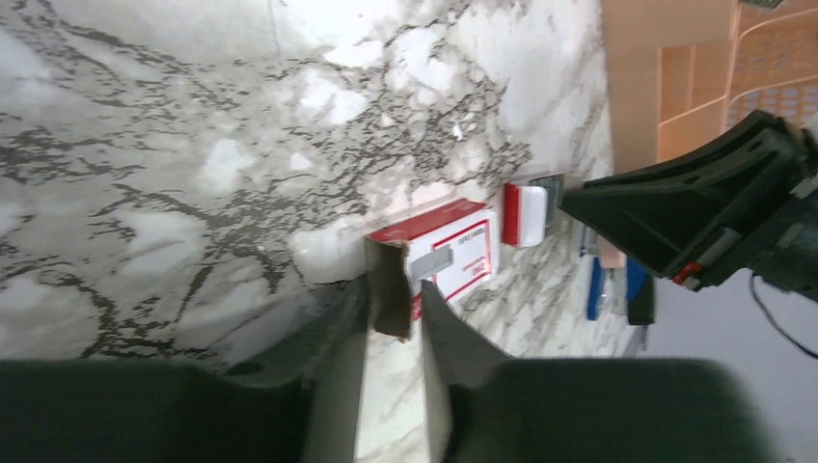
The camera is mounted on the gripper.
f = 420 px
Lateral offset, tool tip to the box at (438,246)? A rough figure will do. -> Roughly 17 millimeters right for the box at (438,246).
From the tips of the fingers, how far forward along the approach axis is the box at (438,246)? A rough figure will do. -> Around 19 millimeters to go.
